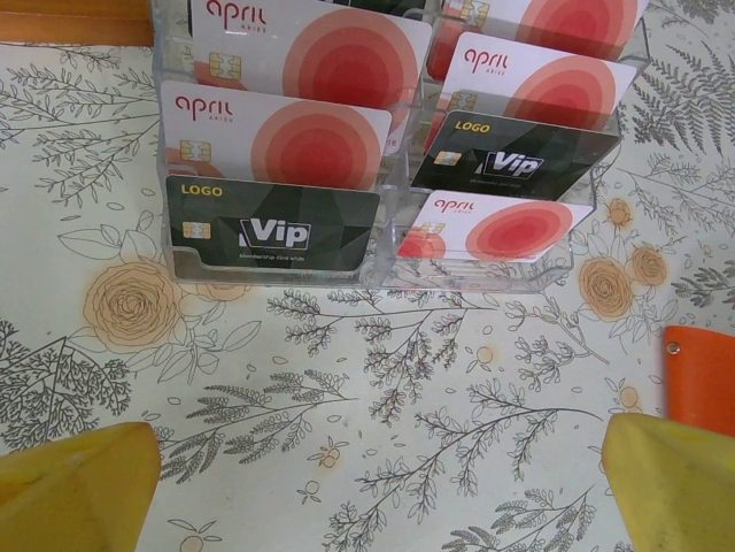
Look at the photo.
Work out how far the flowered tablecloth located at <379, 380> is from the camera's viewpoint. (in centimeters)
21.9cm

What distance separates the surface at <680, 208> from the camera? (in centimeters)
31.1cm

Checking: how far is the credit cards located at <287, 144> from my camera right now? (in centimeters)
17.8cm

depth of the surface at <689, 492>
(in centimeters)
6.9cm

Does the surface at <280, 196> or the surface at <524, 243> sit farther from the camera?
The surface at <524, 243>

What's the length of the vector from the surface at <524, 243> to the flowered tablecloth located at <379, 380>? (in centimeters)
10.4cm

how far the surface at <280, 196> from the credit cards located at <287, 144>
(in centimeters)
2.1cm

